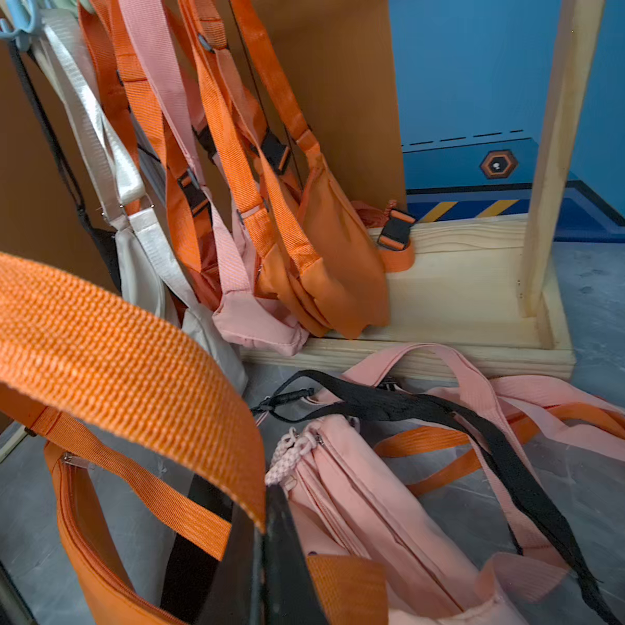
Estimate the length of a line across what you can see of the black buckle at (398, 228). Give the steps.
True size ≈ 6.3 cm
Opposite edges: (389, 250), (406, 213)
Apparent size = √((406 − 389)² + (250 − 213)²) = 41 px
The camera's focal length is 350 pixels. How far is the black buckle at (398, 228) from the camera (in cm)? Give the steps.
Distance = focal length × true size / apparent size = 350 × 6.3 / 41 = 53.8 cm
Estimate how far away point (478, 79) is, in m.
0.466
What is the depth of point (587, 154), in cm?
46.2
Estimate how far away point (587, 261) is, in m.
0.483
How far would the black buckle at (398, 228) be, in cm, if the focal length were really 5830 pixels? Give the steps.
Distance = focal length × true size / apparent size = 5830 × 6.3 / 41 = 895.8 cm
